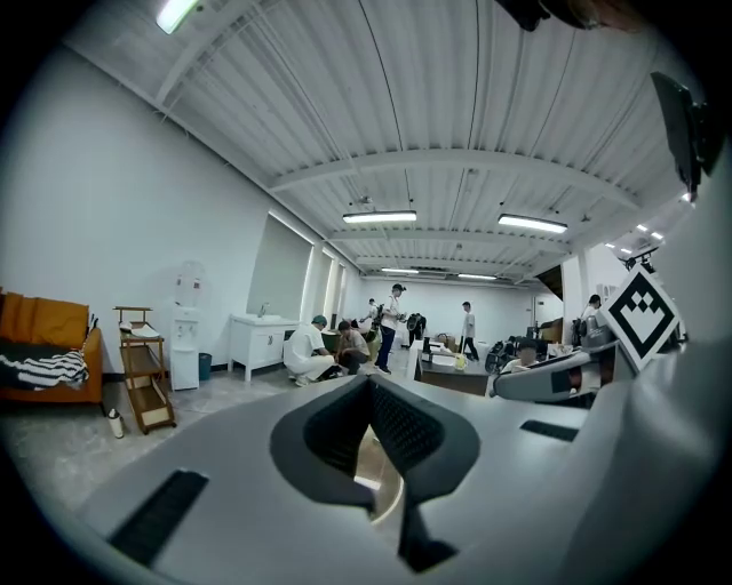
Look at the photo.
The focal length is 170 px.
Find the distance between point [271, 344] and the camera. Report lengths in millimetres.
2132 millimetres
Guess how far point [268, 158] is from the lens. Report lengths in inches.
67.4 inches
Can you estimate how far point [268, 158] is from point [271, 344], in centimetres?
247.4 centimetres
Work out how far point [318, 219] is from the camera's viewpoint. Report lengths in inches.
130.9 inches
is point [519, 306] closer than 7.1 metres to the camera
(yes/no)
Yes
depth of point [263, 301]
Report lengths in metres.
2.569 metres
